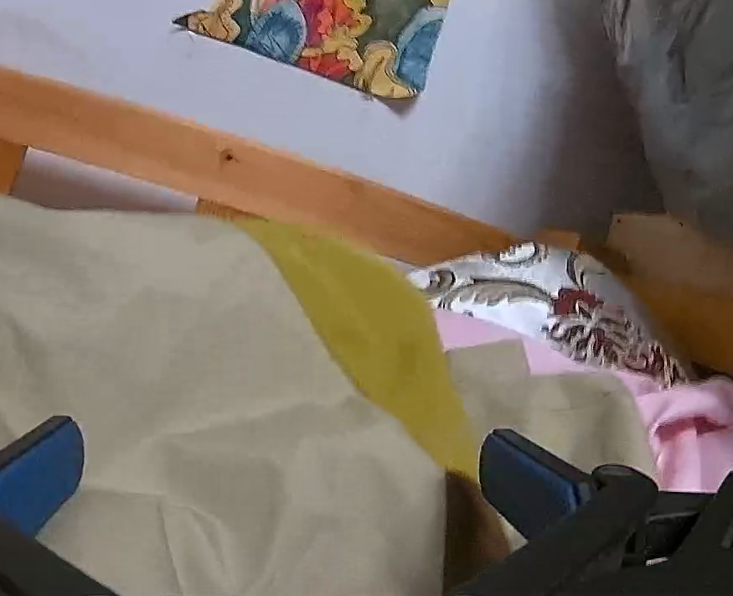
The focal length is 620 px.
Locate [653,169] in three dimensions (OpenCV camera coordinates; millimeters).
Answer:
(251, -108, 490)

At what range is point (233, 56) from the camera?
1.663 ft

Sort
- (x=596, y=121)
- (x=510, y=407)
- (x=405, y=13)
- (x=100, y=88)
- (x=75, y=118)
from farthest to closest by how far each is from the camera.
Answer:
(x=596, y=121), (x=405, y=13), (x=100, y=88), (x=75, y=118), (x=510, y=407)

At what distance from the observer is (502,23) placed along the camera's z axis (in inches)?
23.03

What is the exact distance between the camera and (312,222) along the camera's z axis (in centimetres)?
47.9

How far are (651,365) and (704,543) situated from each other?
321mm

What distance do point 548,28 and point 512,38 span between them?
0.169ft

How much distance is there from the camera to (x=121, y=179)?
0.452 m

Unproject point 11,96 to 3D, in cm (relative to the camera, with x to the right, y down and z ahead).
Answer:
(-25.9, -15.1, 38.9)

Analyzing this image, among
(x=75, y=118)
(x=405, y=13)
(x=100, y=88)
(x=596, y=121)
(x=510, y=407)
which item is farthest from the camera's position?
(x=596, y=121)

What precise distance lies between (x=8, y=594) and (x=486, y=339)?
0.301m

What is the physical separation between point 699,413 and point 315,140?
0.392 meters

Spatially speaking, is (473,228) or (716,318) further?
(473,228)

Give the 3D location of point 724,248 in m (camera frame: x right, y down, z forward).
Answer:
(0.285, -0.037, 0.432)

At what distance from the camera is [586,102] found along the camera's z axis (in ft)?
2.070

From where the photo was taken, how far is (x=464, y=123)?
0.589 meters

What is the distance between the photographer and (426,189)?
58.7 centimetres

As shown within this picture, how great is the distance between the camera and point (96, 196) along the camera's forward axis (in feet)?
1.480

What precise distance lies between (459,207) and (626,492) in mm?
531

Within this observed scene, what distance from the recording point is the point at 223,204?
1.489ft

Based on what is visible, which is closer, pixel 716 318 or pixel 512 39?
pixel 716 318

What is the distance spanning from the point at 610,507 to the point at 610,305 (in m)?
0.336
